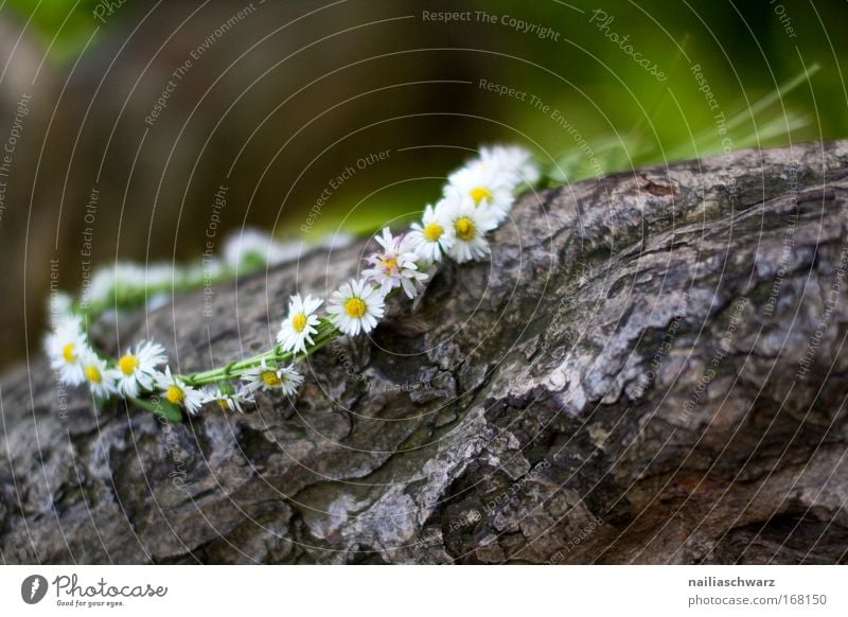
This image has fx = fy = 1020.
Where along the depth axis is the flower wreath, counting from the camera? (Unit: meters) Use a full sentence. Along the camera's viewing axis, the flower wreath is 0.302m out.
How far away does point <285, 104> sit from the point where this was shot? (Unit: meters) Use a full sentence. From where the picture was taken, point <285, 104> is about 0.373m away.
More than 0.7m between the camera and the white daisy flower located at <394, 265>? No
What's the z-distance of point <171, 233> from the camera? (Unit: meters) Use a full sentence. Judging by eye, point <171, 233> is 0.411m from the camera.
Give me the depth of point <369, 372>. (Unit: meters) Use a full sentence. Point <369, 372> is at a depth of 0.306m.
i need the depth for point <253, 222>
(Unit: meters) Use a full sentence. Point <253, 222> appears at a camera distance of 0.390m.
